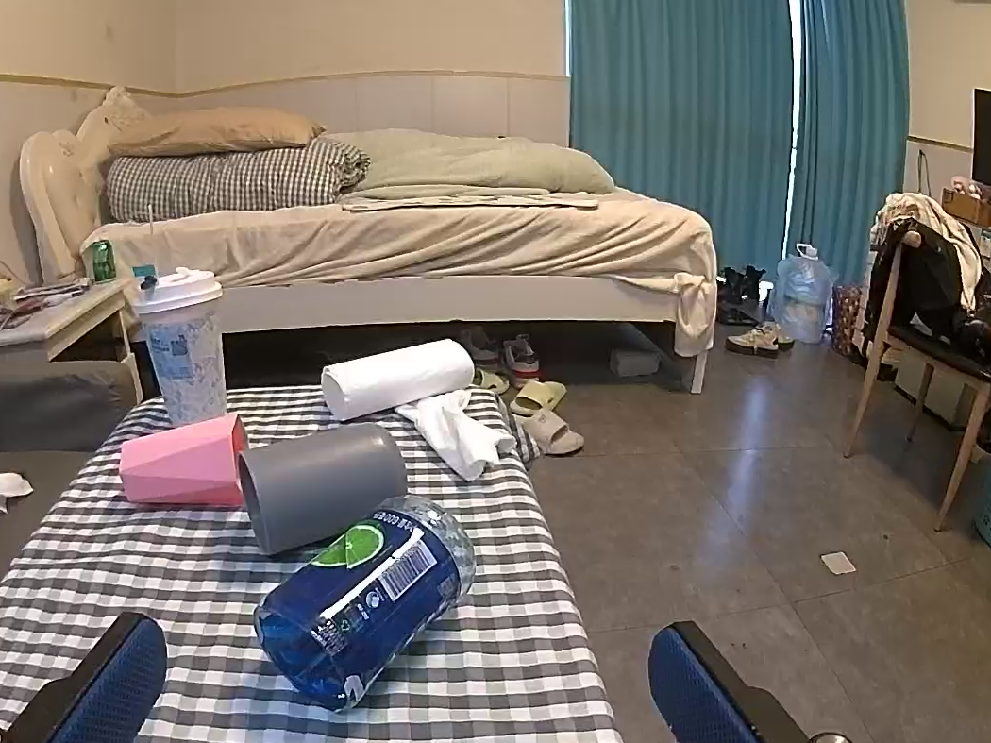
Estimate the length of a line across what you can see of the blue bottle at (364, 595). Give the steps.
Real span ≈ 6.1 cm
Edge pixels: (321, 552), (410, 641)
Apparent span = √((410 - 321)² + (641 - 552)²) = 126 px
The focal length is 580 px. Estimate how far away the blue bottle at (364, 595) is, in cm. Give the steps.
Depth = focal length · real span / apparent span = 580 · 6.1 / 126 = 28.1 cm
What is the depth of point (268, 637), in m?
0.266
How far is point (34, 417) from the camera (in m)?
0.920
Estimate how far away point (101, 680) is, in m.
0.083
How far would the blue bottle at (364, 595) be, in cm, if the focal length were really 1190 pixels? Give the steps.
Depth = focal length · real span / apparent span = 1190 · 6.1 / 126 = 57.6 cm
